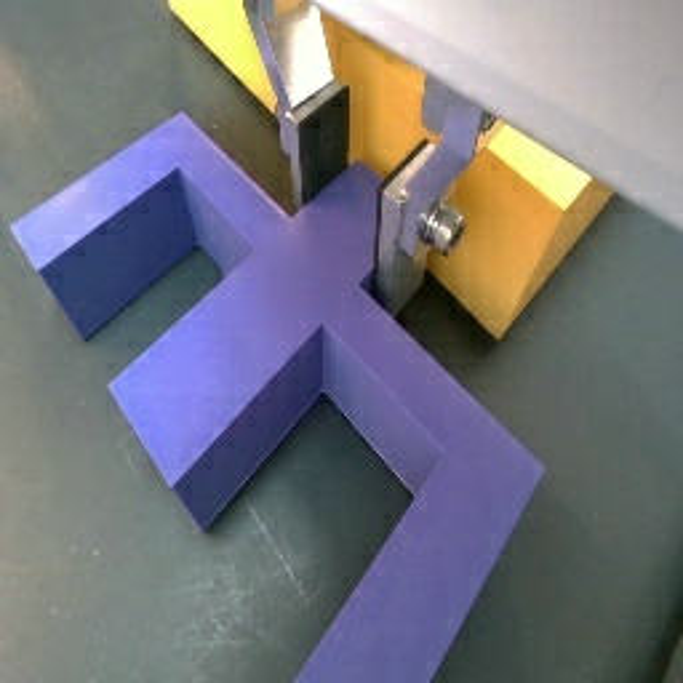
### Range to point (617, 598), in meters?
Around 0.123 m.

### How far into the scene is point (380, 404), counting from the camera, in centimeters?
I'd estimate 12.7 cm.

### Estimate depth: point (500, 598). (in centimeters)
I'd estimate 12.3 cm.

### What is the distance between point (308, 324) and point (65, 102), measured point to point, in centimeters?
Close to 17.5 cm.

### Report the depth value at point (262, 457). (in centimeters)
13.6 cm or so.

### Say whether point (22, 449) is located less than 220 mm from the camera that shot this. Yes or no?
yes

